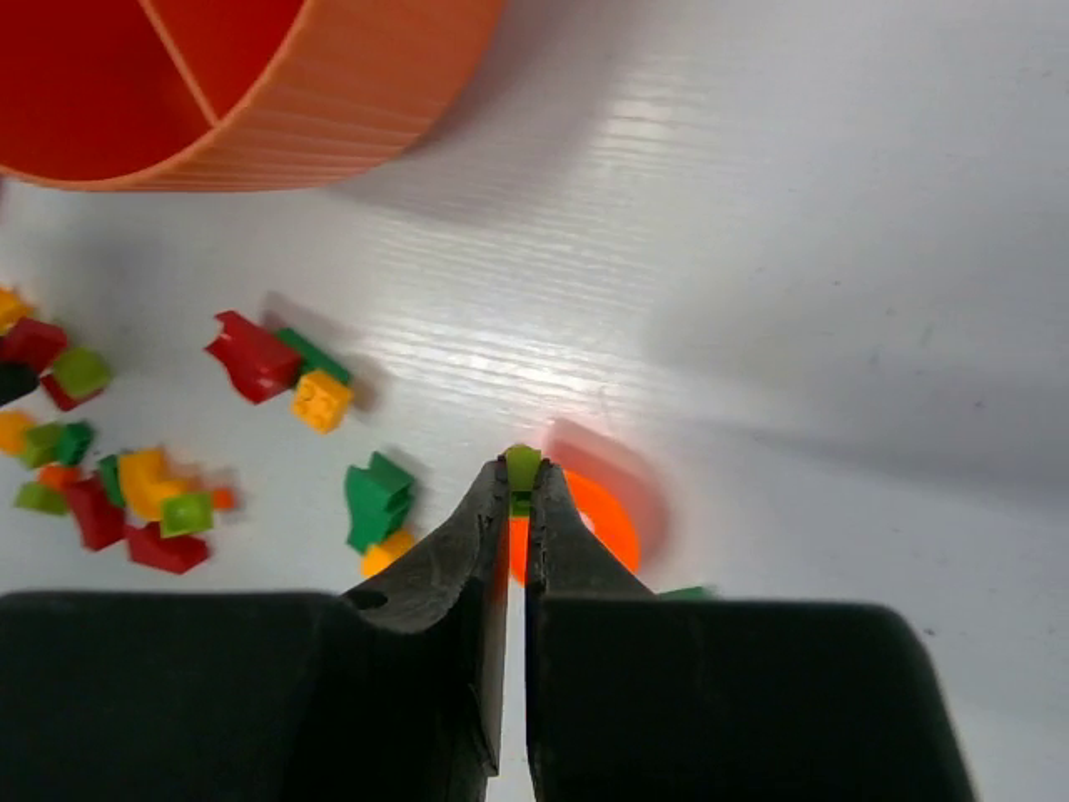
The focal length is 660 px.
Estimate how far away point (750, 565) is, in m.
0.206
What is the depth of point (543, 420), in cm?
21.8
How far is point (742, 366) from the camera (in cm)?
19.0
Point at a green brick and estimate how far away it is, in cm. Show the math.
Position in the image: (42, 438)
Edges: (36, 466), (45, 425)
Span in pixels = √((45 - 36)² + (466 - 425)²) = 42 px
True span ≈ 1.9 cm
Distance from the camera = focal length × true span / span in pixels = 660 × 1.9 / 42 = 29.9 cm
